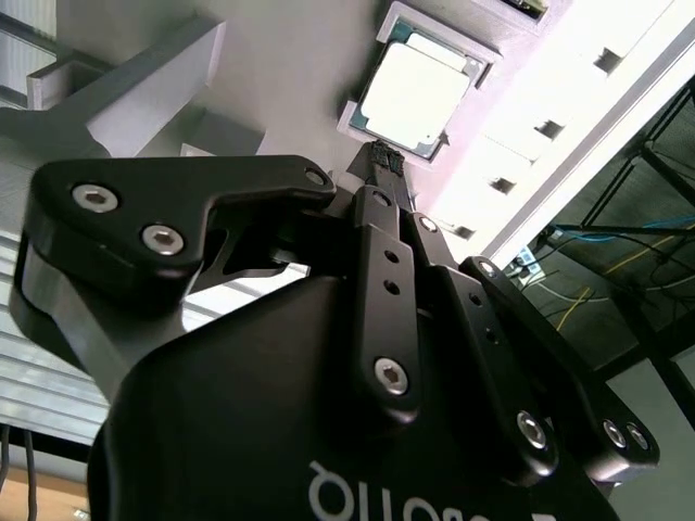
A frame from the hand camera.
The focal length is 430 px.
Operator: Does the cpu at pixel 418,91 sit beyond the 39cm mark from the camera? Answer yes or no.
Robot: no
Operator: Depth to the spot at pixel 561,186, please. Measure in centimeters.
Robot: ~25.4cm
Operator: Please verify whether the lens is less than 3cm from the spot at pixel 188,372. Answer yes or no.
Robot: no
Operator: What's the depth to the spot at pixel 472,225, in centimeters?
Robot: ~27.7cm
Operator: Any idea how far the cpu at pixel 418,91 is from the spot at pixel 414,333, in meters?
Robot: ~0.155m
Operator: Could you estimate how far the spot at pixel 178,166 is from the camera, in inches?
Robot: ~3.6in
